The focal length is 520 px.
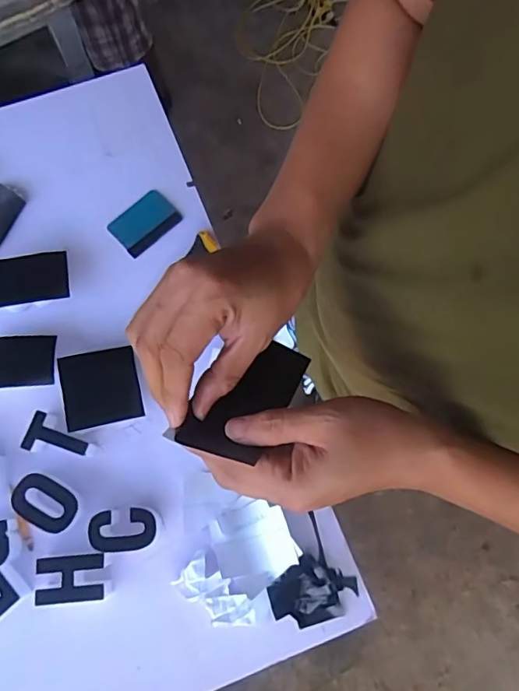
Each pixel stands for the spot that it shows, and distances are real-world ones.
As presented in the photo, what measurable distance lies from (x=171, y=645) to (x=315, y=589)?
0.196 metres

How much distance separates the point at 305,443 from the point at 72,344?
0.490 m

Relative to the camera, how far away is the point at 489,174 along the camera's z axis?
272 millimetres

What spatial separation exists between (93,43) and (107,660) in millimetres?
1296

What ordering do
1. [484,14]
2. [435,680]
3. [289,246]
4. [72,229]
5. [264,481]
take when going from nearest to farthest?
1. [484,14]
2. [264,481]
3. [289,246]
4. [72,229]
5. [435,680]

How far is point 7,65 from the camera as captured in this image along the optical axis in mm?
1343

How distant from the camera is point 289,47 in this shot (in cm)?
179.4

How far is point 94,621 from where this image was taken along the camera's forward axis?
2.189 feet

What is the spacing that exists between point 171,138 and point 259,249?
1.910 ft

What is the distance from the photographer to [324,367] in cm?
59.0

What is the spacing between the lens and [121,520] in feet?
2.226

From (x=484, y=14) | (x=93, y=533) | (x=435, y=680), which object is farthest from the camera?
(x=435, y=680)

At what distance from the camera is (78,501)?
2.244ft

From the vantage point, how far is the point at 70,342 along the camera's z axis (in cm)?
71.8

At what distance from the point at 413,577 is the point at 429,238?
1.258 metres

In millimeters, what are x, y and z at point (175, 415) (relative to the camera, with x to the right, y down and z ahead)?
(-52, 44, 325)

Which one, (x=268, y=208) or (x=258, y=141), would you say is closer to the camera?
(x=268, y=208)

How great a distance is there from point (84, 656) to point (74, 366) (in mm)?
371

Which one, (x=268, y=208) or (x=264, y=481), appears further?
(x=268, y=208)

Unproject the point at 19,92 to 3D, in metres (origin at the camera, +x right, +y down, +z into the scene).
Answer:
(-0.654, -0.690, 1.418)

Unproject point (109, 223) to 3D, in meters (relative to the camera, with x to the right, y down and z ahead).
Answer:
(-0.230, -0.187, 0.800)

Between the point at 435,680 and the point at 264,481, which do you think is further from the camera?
the point at 435,680

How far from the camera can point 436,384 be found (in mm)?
363
